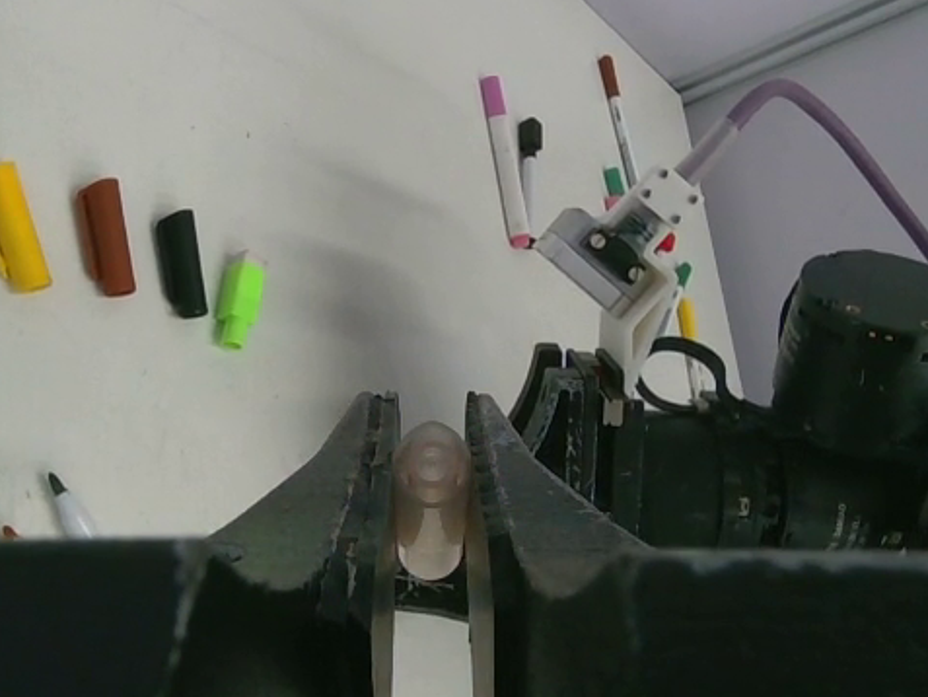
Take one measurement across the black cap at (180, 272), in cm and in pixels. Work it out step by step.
True span ≈ 4.0 cm
Edge pixels: (172, 215), (188, 319)
Span in the image = √((188 − 172)² + (319 − 215)²) = 105 px
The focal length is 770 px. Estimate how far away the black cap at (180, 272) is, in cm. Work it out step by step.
Distance = focal length × true span ÷ span in the image = 770 × 4.0 ÷ 105 = 29.3 cm
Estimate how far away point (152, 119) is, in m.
0.305
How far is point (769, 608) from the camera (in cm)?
3.2
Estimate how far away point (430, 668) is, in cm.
34.8
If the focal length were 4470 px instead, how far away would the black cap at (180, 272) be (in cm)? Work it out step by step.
Distance = focal length × true span ÷ span in the image = 4470 × 4.0 ÷ 105 = 170.3 cm
